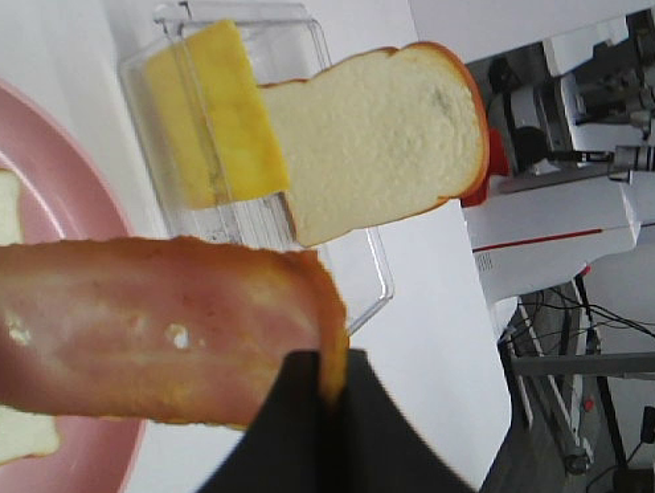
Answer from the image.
distance from camera to the surface at (528, 481) (m) = 3.15
more distant: the surface at (322, 151) or the surface at (130, 151) = surface at (322, 151)
strip position in the image = (125, 325)
